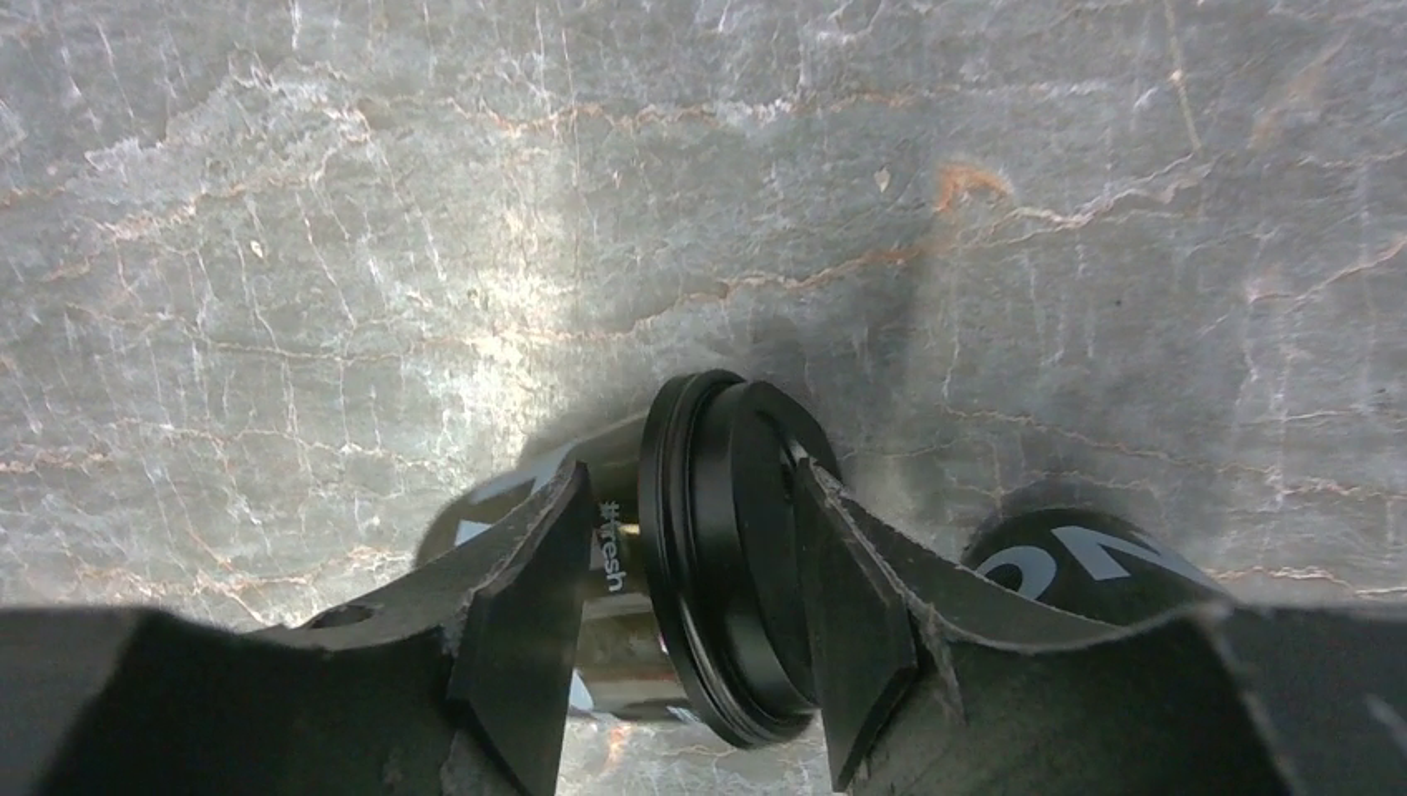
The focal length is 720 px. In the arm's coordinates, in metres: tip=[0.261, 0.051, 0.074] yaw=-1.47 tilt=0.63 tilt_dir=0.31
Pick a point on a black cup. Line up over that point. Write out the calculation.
Black cup: pixel (691, 642)
Spot straight below the gripper: (693, 477)
Gap right in the picture: about 0.002 m
Gap up in the picture: about -0.031 m
Picture right, in the arm's axes = (cos(yaw), sin(yaw)) = (cos(-1.47), sin(-1.47)) = (0.101, -0.995)
Picture up, in the arm's axes = (-sin(yaw), cos(yaw)) = (0.995, 0.101)
Move = gap right * picture right + gap up * picture up = 0.002 * (0.101, -0.995) + (-0.031) * (0.995, 0.101) = (-0.031, -0.005) m
Target = tip + move = (0.261, 0.051) + (-0.031, -0.005) = (0.230, 0.046) m
Distance to move = sqrt((-0.031)^2 + (-0.005)^2) = 0.031 m
Lined up before the move (within 0.02 m)? 0.031 >= 0.02, so no
